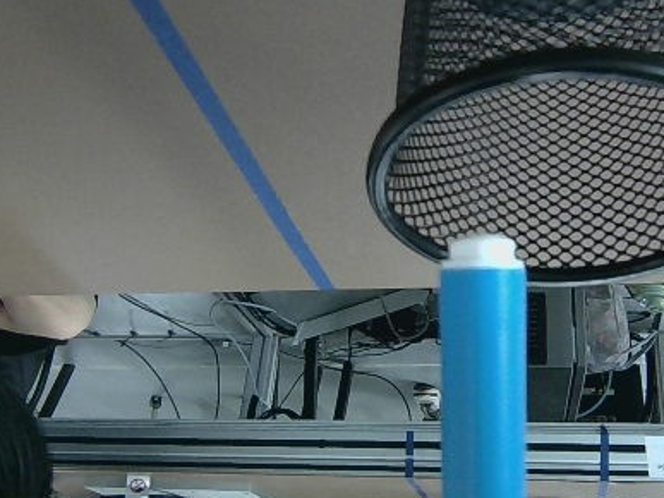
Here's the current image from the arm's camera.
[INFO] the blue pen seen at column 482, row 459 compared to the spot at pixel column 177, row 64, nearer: blue pen seen at column 482, row 459
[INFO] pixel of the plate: No plate in this image.
